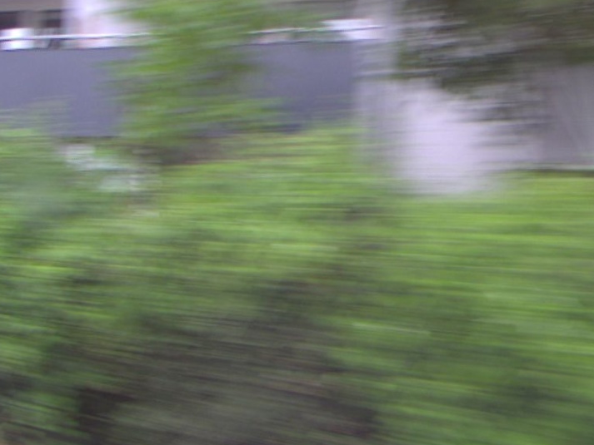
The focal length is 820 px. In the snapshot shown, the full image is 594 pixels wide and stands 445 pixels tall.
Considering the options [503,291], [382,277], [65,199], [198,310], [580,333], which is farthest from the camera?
[65,199]

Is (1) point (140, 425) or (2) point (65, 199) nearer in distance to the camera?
(1) point (140, 425)

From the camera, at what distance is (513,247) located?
4487mm

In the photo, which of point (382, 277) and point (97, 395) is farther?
point (97, 395)

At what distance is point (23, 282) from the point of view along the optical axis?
663 centimetres

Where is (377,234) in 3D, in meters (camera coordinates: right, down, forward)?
(0.52, 0.07, 5.24)

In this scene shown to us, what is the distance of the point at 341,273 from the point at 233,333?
103cm

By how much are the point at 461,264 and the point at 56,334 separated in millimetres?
3644

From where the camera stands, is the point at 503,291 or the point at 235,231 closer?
the point at 503,291

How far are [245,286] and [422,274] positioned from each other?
1.38 metres

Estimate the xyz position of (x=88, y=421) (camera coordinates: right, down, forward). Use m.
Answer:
(-1.67, 1.56, 6.89)

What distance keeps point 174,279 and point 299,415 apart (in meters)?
1.27

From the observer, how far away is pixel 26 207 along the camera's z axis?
6.79 meters

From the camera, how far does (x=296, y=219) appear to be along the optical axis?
18.7 feet

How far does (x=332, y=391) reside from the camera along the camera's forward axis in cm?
542

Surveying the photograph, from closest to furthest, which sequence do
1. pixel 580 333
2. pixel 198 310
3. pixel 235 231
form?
pixel 580 333 → pixel 235 231 → pixel 198 310

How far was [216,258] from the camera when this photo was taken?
5845 mm

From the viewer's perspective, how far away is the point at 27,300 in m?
6.58

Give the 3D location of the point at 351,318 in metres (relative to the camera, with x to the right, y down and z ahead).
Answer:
(0.35, 0.59, 5.28)

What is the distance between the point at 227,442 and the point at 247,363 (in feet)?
2.18

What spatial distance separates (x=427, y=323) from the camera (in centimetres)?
487

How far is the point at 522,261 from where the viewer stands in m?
4.41

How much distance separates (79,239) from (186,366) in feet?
4.19
